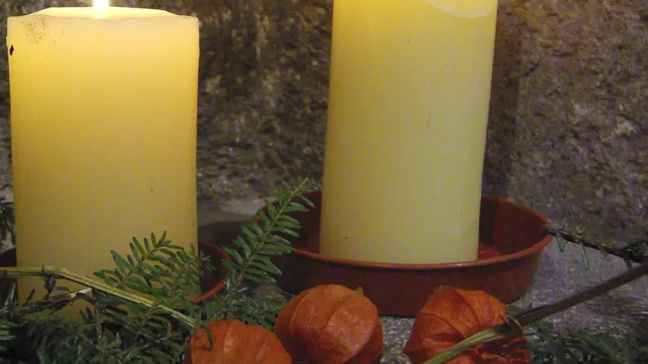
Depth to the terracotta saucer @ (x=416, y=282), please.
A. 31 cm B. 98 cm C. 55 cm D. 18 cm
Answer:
C
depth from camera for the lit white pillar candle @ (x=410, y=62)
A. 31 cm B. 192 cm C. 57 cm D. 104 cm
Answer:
C
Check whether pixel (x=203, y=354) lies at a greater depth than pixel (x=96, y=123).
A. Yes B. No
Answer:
B
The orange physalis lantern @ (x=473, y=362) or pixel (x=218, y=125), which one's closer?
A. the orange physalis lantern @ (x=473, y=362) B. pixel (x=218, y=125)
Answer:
A
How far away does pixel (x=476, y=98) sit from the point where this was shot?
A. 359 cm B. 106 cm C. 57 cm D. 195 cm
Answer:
C
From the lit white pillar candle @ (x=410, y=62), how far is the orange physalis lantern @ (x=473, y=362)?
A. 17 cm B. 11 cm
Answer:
A
